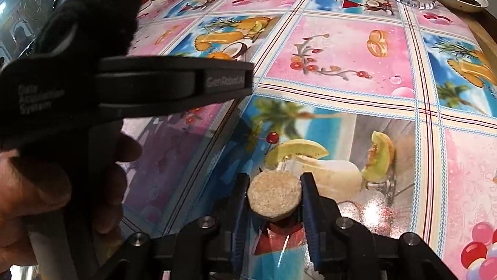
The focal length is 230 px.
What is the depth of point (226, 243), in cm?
7.0
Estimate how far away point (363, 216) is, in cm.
10.8
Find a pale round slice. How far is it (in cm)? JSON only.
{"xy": [274, 193], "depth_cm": 10.2}
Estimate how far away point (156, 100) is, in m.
0.061
